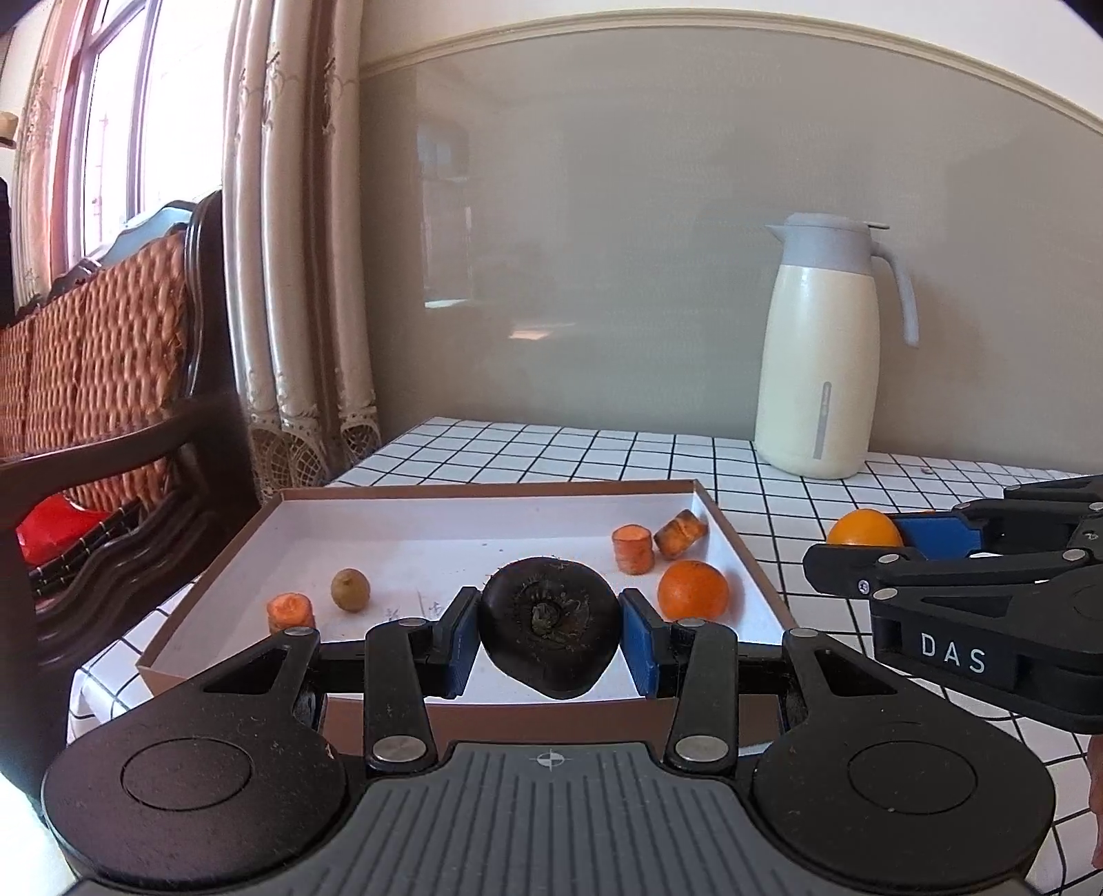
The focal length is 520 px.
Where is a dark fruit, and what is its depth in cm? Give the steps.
Location: (549, 617)
Opposite edges: (485, 587), (612, 655)
Size in pixels = √((612 − 485)² + (655 − 587)²) = 144 px
True size ≈ 4.0 cm
Depth = focal length × true size / size in pixels = 520 × 4.0 / 144 = 14.4 cm
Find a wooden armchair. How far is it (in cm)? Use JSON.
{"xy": [120, 412], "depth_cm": 67.3}
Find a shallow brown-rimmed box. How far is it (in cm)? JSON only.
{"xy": [422, 542], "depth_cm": 38.5}
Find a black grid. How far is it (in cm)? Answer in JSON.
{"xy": [779, 511], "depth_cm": 43.0}
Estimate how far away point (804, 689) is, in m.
0.07
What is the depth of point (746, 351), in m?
0.59
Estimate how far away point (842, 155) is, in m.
0.46
